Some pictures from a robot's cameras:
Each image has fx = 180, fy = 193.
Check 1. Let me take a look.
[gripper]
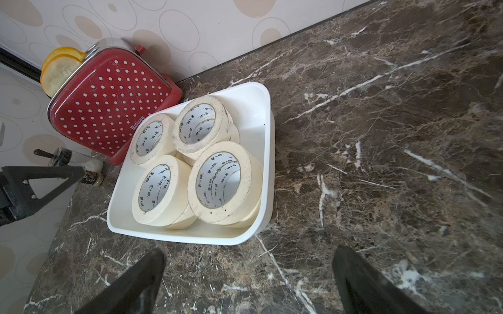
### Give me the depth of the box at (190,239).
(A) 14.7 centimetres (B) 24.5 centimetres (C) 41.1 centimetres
B

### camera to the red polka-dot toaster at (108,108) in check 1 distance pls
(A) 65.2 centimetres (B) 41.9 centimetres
B

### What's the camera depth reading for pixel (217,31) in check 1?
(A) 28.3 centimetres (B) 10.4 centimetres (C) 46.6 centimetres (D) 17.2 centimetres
C

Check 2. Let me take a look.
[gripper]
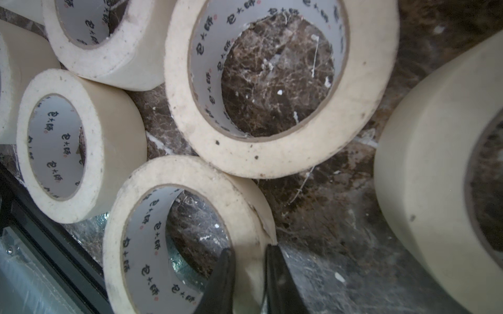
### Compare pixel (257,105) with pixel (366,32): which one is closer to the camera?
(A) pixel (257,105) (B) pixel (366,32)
B

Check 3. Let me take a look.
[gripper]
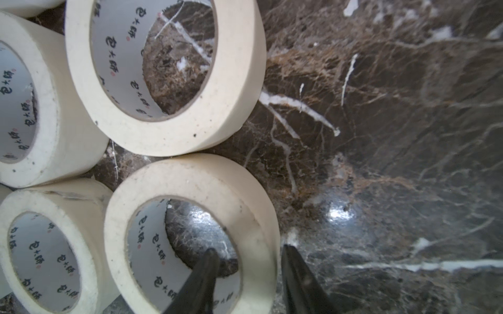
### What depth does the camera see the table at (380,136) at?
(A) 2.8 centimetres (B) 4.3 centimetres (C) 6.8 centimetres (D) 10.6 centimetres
D

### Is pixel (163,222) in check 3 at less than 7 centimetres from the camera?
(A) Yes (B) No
B

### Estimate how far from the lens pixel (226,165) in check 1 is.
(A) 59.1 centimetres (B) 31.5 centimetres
B

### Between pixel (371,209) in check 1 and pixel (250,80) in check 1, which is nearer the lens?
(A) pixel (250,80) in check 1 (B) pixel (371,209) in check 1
B

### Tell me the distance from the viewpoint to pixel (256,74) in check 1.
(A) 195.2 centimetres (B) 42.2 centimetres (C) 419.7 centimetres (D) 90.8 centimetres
B

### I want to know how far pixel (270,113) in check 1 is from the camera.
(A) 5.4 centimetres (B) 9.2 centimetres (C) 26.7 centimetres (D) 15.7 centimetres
C

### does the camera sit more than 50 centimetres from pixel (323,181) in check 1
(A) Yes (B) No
B

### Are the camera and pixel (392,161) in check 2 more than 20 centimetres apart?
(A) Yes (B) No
B

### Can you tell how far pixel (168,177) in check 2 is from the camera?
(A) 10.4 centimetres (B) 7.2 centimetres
A

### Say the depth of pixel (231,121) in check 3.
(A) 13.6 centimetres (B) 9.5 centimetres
B

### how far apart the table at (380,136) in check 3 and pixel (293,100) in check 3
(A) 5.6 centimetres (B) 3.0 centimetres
A

